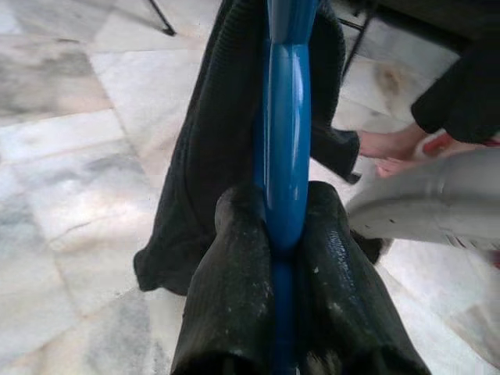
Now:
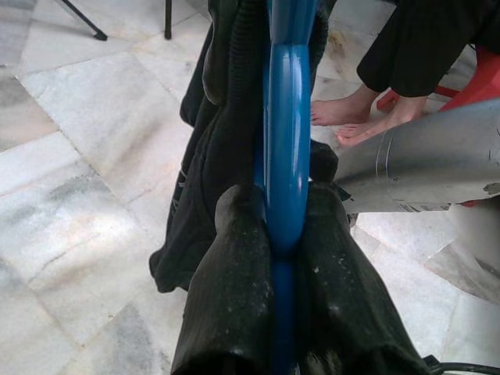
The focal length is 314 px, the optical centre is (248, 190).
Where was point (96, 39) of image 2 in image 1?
[165, 33]
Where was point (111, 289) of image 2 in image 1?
[124, 267]
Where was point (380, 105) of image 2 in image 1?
[426, 149]
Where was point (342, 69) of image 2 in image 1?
[393, 105]
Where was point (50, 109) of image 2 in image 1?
[108, 87]
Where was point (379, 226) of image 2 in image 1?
[403, 268]
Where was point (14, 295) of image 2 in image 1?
[34, 251]
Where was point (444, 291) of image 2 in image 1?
[463, 356]
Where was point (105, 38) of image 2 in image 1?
[172, 34]
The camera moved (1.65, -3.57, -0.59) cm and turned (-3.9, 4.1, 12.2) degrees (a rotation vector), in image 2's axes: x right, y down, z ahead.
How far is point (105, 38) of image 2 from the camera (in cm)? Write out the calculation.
In image 1: (172, 34)
Lens distortion: small
Corrected for the turn = (172, 34) rotated by (3.9, -4.1, -12.2) degrees = (109, 26)
Shift in y = 26 - 38 = -12 px
Pixels from centre = 26 - 190 = -164 px
Depth = (focal length · move down - pixels from centre · move ahead) / shift = (314 · (-3.57) - (-164) · (-0.59)) / (-12) = (-1120.98 - 96.76) / (-12) = -1217.74 / (-12) = 101.5 cm
